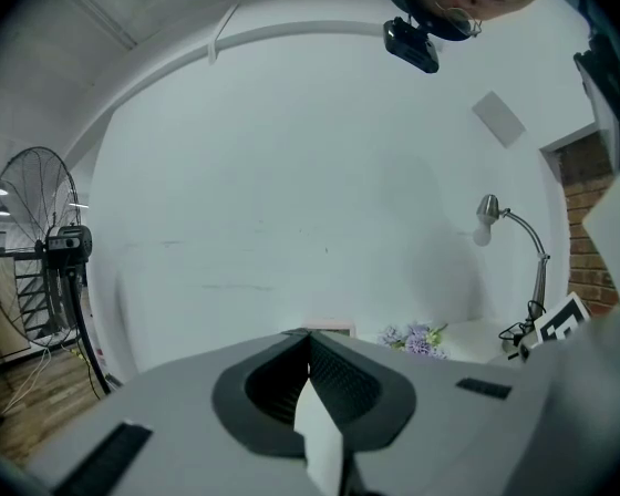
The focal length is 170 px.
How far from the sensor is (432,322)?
44.4 centimetres

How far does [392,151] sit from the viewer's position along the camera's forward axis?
18.12 inches

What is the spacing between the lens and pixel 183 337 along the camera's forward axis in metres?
0.51

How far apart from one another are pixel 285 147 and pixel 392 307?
0.59 meters

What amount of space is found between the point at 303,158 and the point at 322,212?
17.8 cm

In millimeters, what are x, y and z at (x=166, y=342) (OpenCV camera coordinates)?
(-607, 397, 515)

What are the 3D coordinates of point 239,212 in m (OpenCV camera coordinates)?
(-0.217, -0.113, 0.490)

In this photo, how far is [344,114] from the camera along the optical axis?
1.546 ft

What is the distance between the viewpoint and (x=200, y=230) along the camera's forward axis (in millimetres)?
500

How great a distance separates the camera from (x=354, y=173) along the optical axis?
18.41 inches

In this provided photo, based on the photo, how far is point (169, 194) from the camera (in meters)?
0.51

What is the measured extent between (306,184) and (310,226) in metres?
0.13

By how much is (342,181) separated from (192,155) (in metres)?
0.56

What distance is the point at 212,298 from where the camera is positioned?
1.625 feet

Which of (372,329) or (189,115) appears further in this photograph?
(189,115)

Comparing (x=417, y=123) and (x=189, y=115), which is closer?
(x=417, y=123)

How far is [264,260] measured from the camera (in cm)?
48.3

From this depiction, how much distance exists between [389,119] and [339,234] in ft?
1.46

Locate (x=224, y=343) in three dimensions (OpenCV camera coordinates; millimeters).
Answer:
(-297, 331, 490)

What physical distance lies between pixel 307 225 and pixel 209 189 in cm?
35.5

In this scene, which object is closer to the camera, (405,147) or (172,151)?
(405,147)
